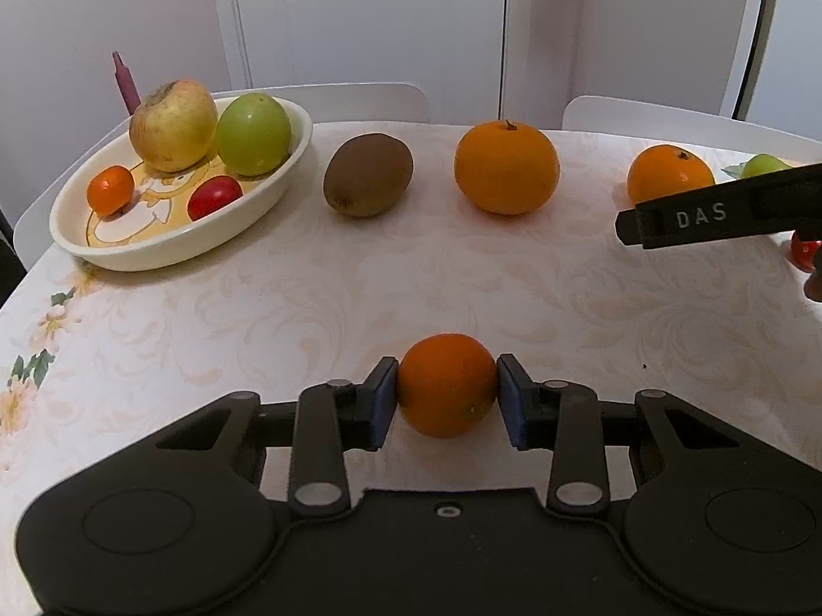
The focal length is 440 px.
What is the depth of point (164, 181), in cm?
28.5
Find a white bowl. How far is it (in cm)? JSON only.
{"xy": [163, 250], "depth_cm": 19.8}
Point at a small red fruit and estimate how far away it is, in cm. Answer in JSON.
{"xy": [216, 191], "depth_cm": 22.8}
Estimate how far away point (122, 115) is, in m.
0.752
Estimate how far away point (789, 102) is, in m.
0.347
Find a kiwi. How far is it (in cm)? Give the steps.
Location: (367, 175)
Edges: (332, 158), (403, 193)
Size in pixels = sqrt((403 - 332)**2 + (193 - 158)**2) = 79 px
Real size ~ 4.7 cm
Depth = focal length * real size / size in pixels = 440 * 4.7 / 79 = 26.2 cm
